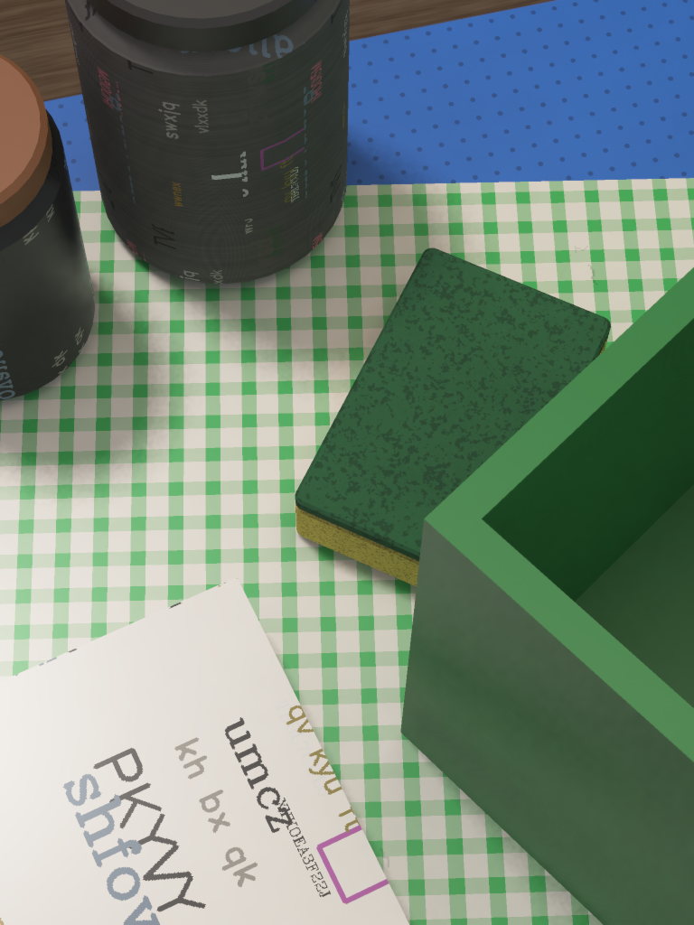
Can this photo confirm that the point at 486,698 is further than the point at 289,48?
No

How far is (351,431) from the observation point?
65.5 centimetres

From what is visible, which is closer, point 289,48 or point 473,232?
point 289,48

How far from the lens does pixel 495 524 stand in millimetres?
504

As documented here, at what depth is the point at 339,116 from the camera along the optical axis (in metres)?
0.662

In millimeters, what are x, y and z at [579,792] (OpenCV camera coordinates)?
(63, 89, 544)

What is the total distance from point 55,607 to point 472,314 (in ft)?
0.551

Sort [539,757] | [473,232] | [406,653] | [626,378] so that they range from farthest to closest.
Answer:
1. [473,232]
2. [406,653]
3. [539,757]
4. [626,378]

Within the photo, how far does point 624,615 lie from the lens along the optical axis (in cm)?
65.7

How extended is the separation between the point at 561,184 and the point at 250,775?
25.5 centimetres

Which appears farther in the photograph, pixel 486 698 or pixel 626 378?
pixel 486 698

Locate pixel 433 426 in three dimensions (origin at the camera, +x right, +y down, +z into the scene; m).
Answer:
(0.028, -0.012, 0.656)

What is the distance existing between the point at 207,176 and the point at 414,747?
0.633 ft

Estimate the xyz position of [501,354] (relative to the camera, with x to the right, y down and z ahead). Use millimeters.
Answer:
(51, -36, 668)

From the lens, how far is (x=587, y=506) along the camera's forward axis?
57.2cm

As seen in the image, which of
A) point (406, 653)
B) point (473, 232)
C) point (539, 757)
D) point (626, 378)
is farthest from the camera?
point (473, 232)

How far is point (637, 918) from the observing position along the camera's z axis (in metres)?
0.585

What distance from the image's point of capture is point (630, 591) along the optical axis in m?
0.660

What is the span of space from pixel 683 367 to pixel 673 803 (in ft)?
0.394

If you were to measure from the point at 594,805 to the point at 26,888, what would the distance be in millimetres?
169

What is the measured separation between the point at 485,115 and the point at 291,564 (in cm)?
19.2

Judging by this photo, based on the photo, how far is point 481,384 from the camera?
663mm

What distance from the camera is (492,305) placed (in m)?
0.676
